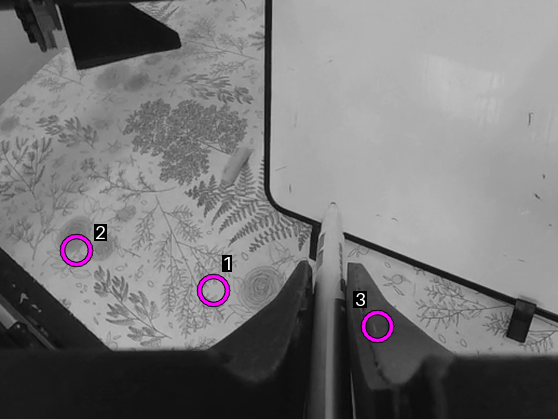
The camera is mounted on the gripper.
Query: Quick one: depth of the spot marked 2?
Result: 48.0cm.
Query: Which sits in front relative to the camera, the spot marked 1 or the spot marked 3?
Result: The spot marked 3.
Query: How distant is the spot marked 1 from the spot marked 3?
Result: 33.1cm.
